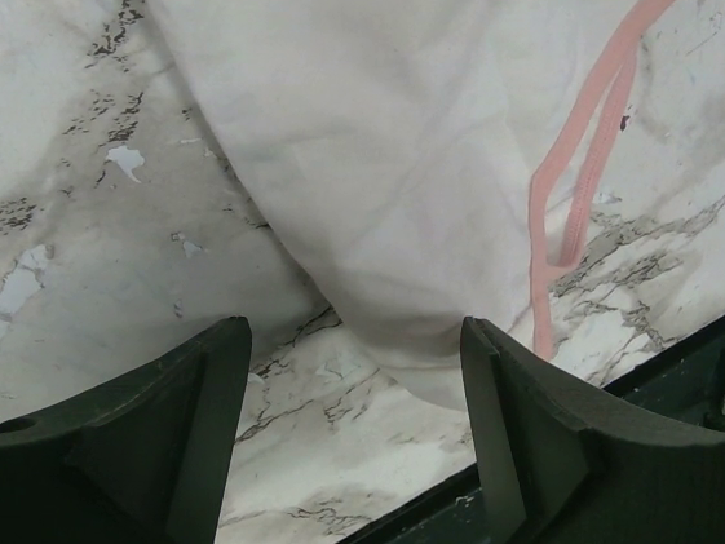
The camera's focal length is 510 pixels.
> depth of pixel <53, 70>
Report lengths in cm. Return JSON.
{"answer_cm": 11.0}
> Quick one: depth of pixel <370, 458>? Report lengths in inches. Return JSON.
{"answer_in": 8.0}
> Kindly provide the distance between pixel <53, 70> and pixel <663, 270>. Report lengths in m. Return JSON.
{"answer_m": 0.253}
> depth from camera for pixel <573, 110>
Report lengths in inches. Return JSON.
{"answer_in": 6.9}
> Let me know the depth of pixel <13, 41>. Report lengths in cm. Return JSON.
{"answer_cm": 10.5}
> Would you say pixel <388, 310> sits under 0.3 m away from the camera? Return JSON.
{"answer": true}
